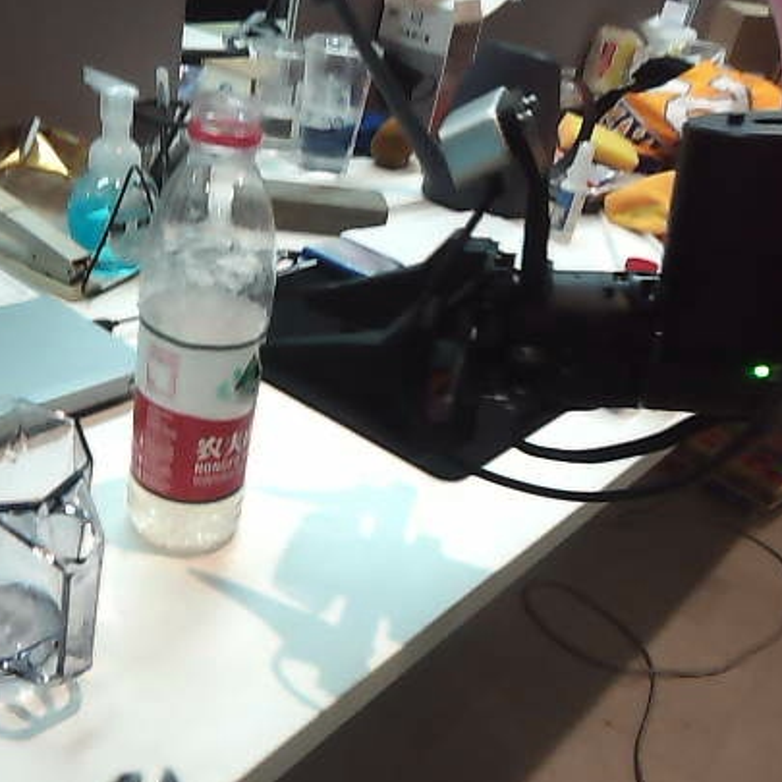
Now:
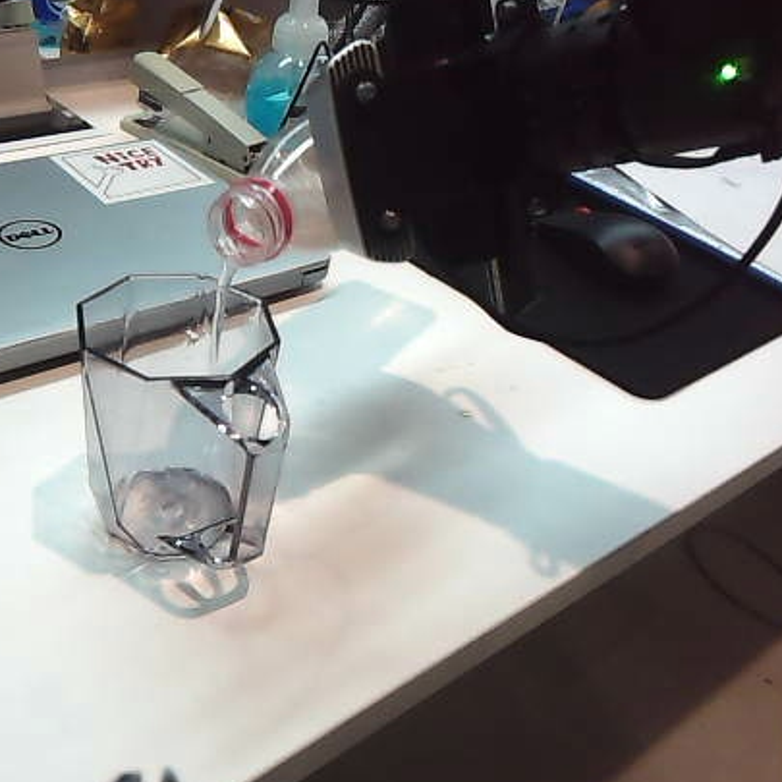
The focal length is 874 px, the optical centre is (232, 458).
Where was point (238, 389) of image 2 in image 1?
[52, 510]
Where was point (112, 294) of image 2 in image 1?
out of view
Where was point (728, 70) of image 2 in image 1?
moved
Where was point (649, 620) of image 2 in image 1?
[496, 676]
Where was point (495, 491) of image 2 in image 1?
[315, 579]
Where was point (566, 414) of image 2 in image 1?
[377, 500]
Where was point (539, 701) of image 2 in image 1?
[403, 768]
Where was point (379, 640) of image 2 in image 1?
[211, 739]
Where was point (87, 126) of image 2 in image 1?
out of view
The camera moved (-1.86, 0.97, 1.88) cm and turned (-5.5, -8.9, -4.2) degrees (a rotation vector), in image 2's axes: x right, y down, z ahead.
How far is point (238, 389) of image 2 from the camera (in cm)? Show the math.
Same point in image 1: (52, 510)
Lens distortion: small
Without the rotation = (52, 510) rotated by (5.5, 8.9, 4.2) degrees = (190, 418)
Parallax in x = 190 - 238 = -48 px
Pixels from centre = 190 - 232 = -42 px
Depth = (focal length × move right - pixels from centre × move ahead) / parallax = (874 × (-1.86) - (-42) × 1.88) / (-48) = (-1625.64 - (-78.96)) / (-48) = -1546.68 / (-48) = 32.2 cm
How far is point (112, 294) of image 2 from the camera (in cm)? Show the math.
Same point in image 1: out of view, so can't triangulate
Estimated depth ≈ 35.5 cm
